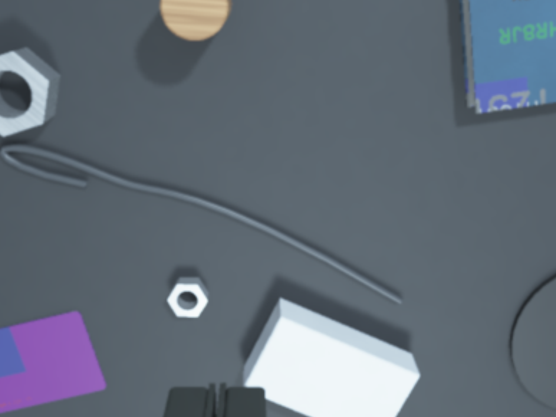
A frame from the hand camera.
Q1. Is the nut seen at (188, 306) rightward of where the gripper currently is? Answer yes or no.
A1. No

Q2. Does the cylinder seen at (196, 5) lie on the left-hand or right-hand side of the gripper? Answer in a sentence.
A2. Relative to the gripper, the cylinder seen at (196, 5) is on the left.

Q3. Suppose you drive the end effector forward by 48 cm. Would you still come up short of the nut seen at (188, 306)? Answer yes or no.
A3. No

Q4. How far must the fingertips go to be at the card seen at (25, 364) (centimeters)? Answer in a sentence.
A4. The gap from the gripper tips to the card seen at (25, 364) is around 30.5 cm.

